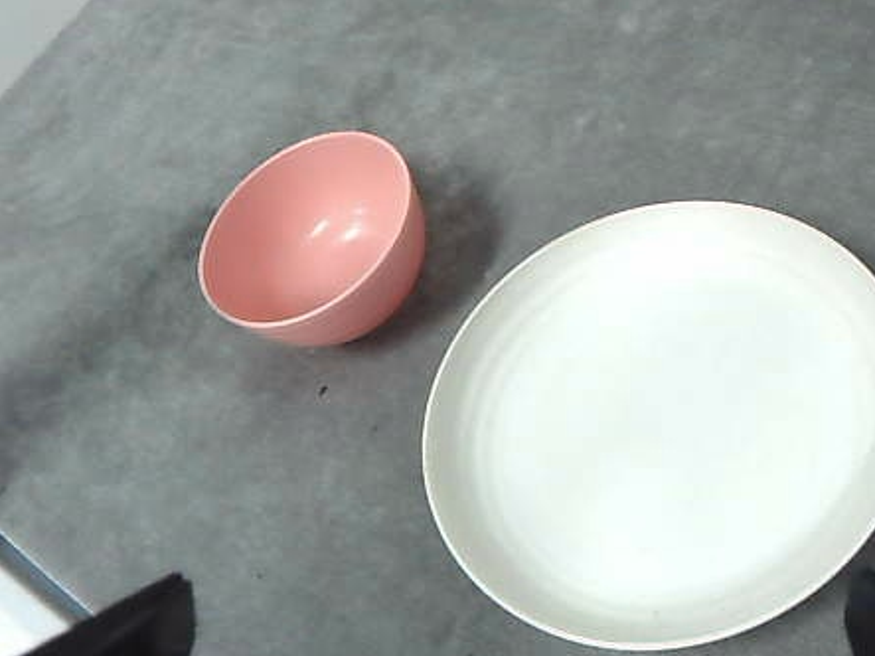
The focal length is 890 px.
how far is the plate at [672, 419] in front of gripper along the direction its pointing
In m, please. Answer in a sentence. The approach depth from the fingertips to the plate at [672, 419] is about 0.242m.
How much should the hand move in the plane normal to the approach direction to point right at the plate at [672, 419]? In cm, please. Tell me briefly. Move the gripper 6.5cm to the right and 7.7cm down.
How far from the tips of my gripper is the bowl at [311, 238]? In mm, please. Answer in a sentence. The separation between the fingertips and the bowl at [311, 238] measures 410mm.
